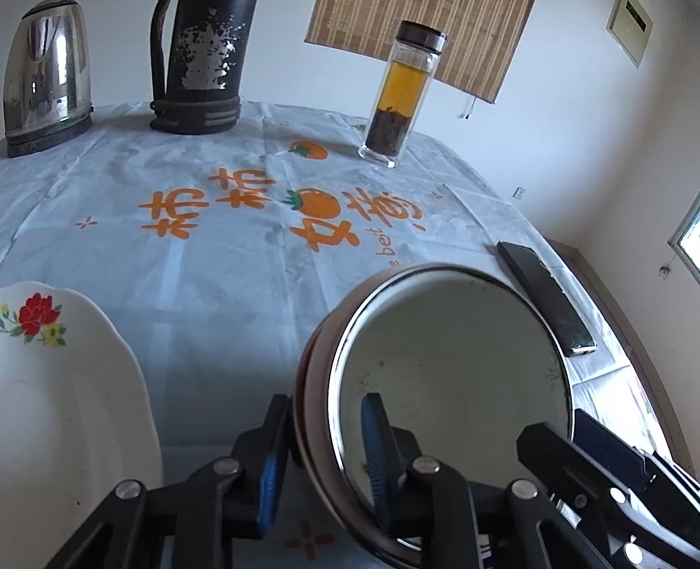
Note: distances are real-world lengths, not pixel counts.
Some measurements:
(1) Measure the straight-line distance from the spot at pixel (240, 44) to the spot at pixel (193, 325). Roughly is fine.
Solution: I get 15 in.
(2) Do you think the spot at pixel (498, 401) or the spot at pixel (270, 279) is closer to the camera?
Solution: The spot at pixel (498, 401) is nearer.
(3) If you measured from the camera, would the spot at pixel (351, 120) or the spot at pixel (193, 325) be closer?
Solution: The spot at pixel (193, 325) sits closer.
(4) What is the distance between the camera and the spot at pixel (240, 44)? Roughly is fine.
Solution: Roughly 13 in.
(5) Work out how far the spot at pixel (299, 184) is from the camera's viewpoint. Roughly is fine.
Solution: About 13 in from the camera.
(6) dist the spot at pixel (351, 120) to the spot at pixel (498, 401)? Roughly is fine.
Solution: Just about 24 in.
